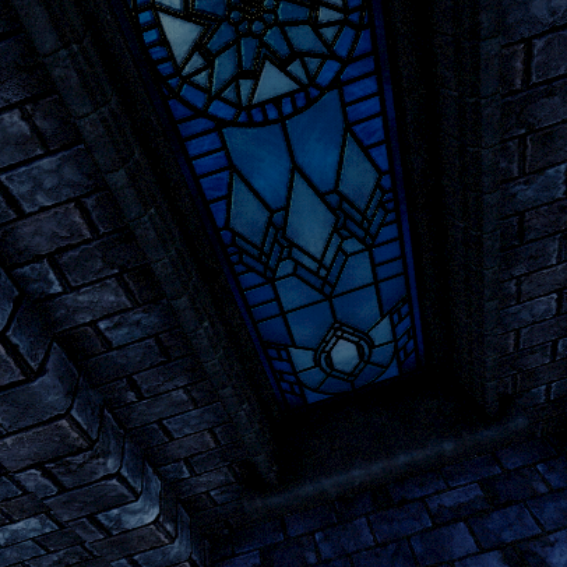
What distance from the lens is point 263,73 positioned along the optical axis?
1731 millimetres

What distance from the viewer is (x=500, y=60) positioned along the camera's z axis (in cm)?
156

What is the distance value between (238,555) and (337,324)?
5.82 ft

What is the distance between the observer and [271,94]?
5.86 feet

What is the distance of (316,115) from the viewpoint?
1.88m

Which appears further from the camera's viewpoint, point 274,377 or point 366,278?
point 274,377

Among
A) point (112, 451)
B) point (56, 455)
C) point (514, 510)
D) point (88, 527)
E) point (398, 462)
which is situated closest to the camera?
point (56, 455)

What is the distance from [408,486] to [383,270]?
1.66m

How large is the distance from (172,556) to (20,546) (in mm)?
852

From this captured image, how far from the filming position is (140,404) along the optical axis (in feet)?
7.64

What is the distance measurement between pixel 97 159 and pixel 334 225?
3.88 feet

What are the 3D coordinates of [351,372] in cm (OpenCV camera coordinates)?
(40, 54, 288)

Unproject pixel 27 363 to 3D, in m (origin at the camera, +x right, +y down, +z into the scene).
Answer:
(-1.02, 0.31, 1.71)

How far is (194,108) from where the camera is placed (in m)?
1.75

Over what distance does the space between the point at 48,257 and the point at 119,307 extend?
1.23 feet

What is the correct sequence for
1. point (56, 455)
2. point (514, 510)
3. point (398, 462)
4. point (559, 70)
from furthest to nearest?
1. point (514, 510)
2. point (398, 462)
3. point (56, 455)
4. point (559, 70)

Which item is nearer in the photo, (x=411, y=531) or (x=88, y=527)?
(x=88, y=527)

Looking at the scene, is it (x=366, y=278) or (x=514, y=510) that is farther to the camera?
(x=514, y=510)

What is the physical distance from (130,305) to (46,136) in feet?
2.61

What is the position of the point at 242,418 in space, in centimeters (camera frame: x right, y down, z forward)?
(-23, 69, 236)

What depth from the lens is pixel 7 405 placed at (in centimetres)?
179

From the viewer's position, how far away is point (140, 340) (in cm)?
208

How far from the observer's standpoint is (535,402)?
3023 mm
